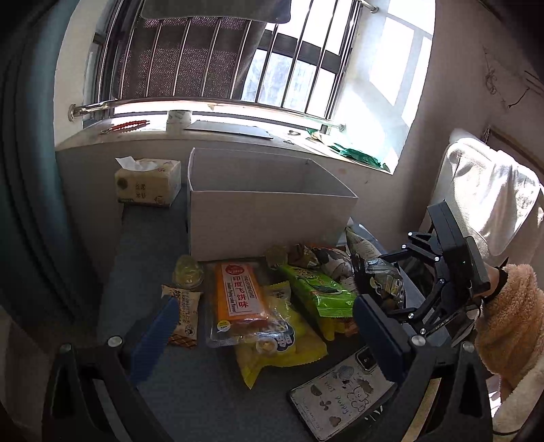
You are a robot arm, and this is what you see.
[INFO] more remote of the desk at (x=142, y=245) and the orange pack at (x=238, y=293): the desk
[INFO] pixel (x=301, y=65) or pixel (x=265, y=336) nearer camera: pixel (x=265, y=336)
[INFO] lens-to-pixel (x=319, y=75) distance: 822 mm
[INFO] true distance the desk at (x=142, y=245) to the orange pack at (x=238, y=293): 194 mm
[INFO] camera-to-pixel (x=325, y=88) distance: 889 mm
[INFO] camera depth of pixel (x=354, y=162): 660 mm
[INFO] pixel (x=234, y=216) camera range: 277 mm
[INFO] pixel (x=116, y=140) depth: 385 mm
